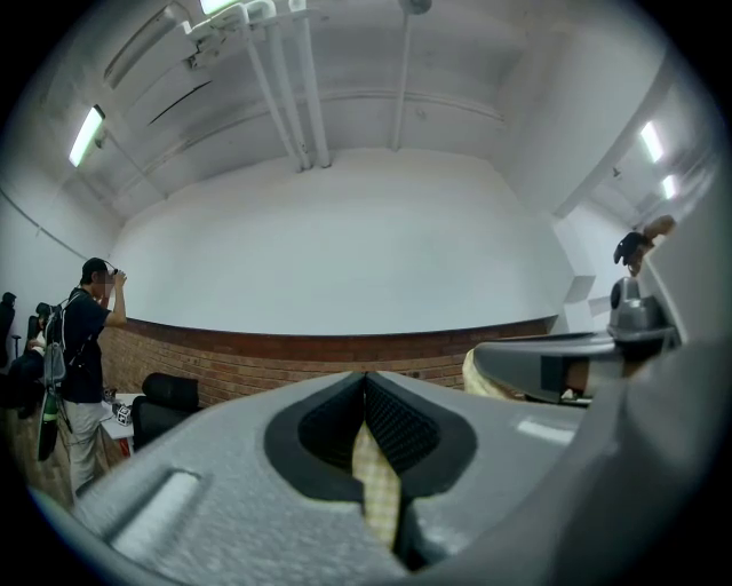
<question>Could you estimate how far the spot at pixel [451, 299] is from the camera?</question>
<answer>approx. 88.7 centimeters</answer>
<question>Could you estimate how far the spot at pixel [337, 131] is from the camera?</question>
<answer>approx. 123.6 centimeters</answer>
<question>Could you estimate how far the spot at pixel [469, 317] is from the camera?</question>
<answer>approx. 85.0 centimeters</answer>
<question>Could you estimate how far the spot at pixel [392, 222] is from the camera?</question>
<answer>approx. 105.9 centimeters</answer>
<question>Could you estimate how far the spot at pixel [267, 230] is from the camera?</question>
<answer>approx. 106.5 centimeters</answer>
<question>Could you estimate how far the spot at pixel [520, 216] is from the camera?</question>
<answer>approx. 111.7 centimeters</answer>
